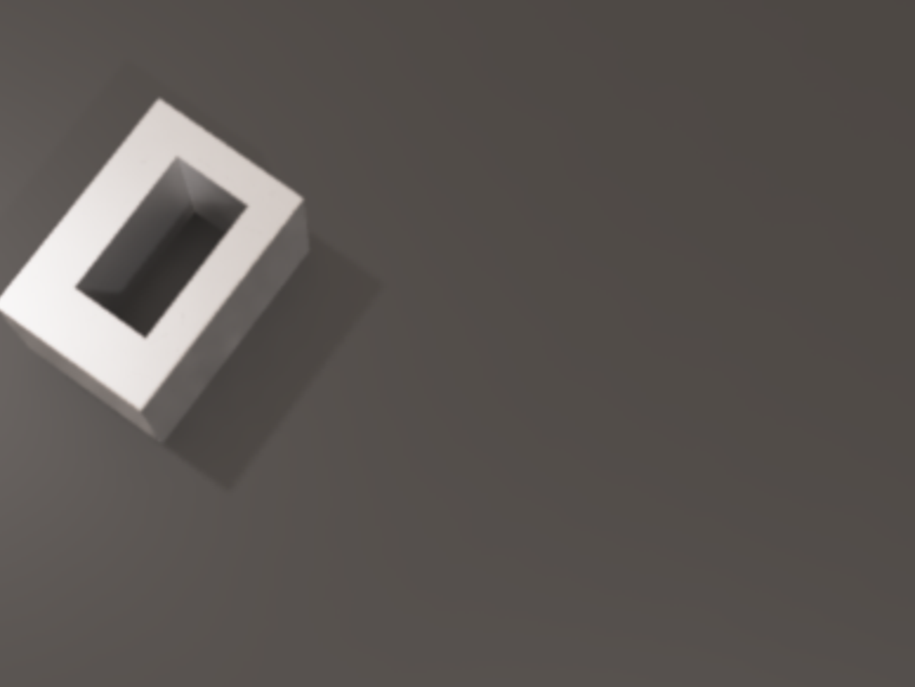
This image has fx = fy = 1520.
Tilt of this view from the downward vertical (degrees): 15
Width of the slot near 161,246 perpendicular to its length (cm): 2.5
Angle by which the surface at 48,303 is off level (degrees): 0
